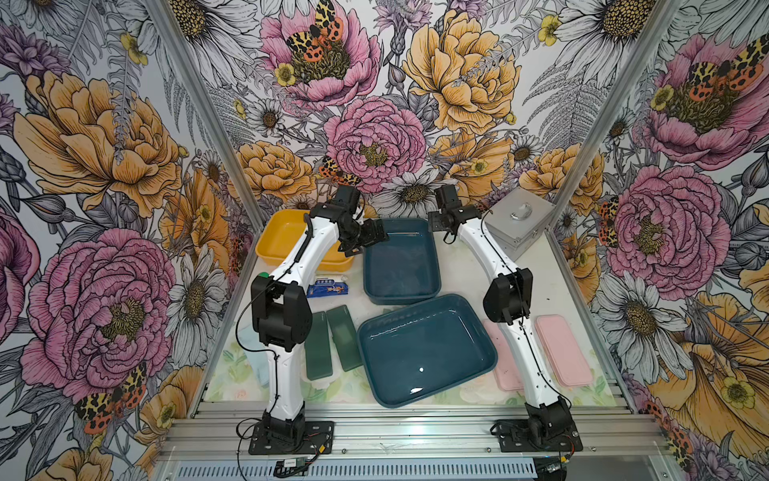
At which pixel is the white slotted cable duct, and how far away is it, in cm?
(318, 470), 71.8 cm
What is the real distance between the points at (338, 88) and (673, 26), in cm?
84.8
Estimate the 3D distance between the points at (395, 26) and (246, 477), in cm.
114.7
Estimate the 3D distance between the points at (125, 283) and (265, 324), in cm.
34.7
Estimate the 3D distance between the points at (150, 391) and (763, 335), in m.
1.261
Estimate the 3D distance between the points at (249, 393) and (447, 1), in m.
1.125
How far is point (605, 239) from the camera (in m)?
0.958
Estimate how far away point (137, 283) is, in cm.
66.9
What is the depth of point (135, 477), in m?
0.670
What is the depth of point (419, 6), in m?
0.740
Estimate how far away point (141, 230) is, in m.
0.685
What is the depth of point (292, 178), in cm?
111.9
